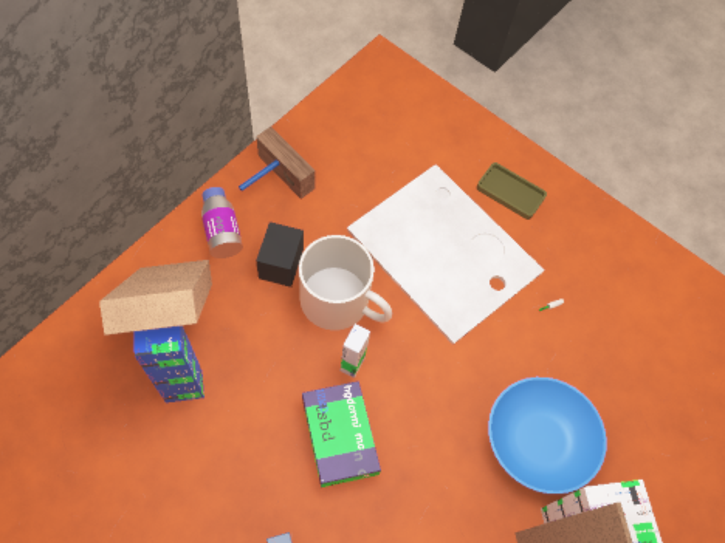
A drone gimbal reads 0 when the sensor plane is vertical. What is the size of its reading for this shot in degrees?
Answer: 65°
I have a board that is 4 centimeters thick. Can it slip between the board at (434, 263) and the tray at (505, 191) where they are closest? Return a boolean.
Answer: False
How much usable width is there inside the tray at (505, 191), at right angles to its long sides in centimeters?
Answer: 4 centimeters
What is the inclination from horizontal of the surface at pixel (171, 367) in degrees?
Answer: 90°
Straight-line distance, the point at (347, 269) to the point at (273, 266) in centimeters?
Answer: 10 centimeters
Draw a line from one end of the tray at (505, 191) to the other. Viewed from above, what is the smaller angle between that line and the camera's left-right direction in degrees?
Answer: 35°
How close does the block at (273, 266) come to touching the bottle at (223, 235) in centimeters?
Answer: 3 centimeters
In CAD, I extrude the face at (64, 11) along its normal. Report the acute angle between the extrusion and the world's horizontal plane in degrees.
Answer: 0°
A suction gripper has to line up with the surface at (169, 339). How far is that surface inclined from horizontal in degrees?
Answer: 0°
